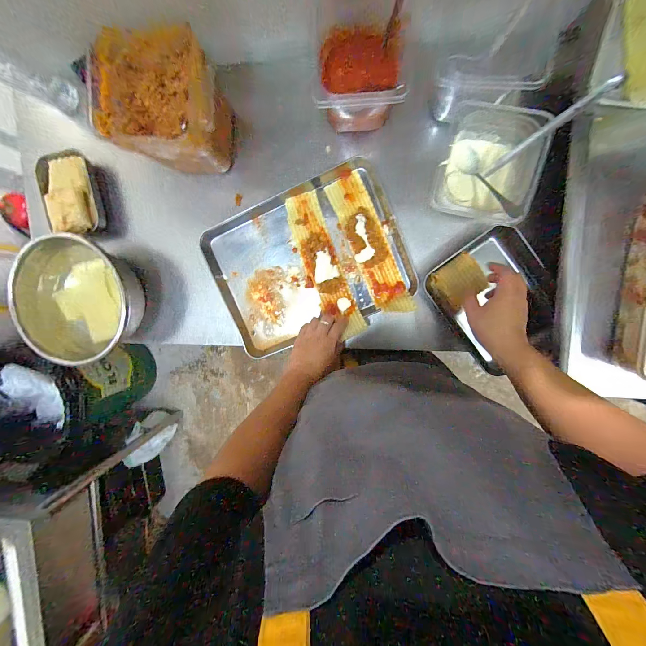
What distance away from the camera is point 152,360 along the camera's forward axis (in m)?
1.43

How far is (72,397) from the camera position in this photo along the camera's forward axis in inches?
41.96

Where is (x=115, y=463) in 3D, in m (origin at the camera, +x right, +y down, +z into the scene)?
(-0.844, 0.572, 1.148)

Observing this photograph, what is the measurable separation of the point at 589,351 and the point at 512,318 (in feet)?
0.53

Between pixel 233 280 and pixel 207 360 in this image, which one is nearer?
pixel 233 280

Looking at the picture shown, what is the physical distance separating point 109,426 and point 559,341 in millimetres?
1607

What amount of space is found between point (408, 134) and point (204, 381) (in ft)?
4.61

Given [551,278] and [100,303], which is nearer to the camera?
[551,278]

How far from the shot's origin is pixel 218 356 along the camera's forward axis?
57.89 inches

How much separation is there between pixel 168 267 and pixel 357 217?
1.545 ft

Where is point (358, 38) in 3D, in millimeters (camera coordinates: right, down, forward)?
(60, -481, 477)

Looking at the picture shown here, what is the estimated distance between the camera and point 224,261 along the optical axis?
0.63 m

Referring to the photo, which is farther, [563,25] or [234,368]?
[234,368]

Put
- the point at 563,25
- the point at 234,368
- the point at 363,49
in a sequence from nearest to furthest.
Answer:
the point at 563,25 → the point at 363,49 → the point at 234,368

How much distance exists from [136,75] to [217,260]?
332 mm

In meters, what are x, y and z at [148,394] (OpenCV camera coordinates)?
(-0.882, 0.362, 1.428)

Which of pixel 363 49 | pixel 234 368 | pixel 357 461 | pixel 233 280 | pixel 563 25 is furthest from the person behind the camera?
pixel 234 368

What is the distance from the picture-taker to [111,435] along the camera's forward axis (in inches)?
49.87

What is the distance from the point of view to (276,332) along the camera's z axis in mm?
647

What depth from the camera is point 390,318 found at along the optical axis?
612 mm

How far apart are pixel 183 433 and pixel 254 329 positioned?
1202 mm

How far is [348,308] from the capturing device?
2.015 feet

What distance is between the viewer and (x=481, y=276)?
1.750ft
